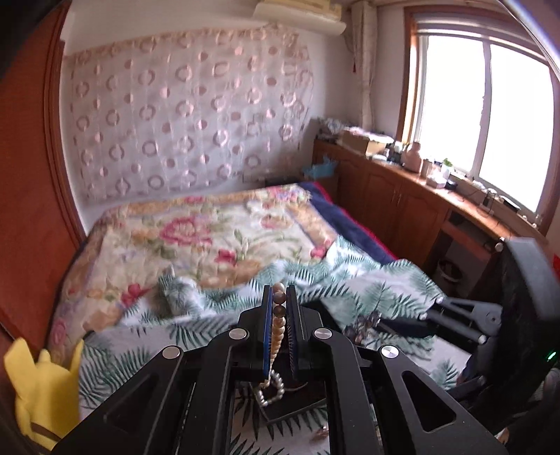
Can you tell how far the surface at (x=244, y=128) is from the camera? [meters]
Its depth is about 1.720 meters.
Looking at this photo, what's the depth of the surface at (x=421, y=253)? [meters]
Approximately 1.209 meters.
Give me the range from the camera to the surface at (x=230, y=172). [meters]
1.905 meters.
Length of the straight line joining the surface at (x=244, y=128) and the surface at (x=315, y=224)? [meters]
I'd say 1.209 meters.
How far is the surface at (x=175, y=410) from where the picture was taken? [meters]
Roughly 0.046 meters from the viewpoint.
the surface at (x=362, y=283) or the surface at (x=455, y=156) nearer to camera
The surface at (x=362, y=283), it seems.
